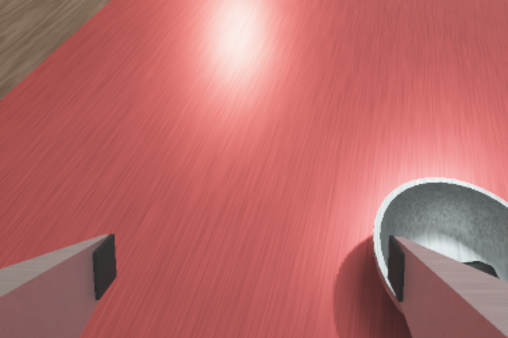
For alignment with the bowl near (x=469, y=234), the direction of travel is right.
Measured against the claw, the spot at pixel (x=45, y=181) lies left.
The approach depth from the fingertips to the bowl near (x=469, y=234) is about 85 mm.
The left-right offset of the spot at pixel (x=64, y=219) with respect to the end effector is 100 mm to the left.
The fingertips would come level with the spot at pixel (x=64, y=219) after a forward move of 72 mm.
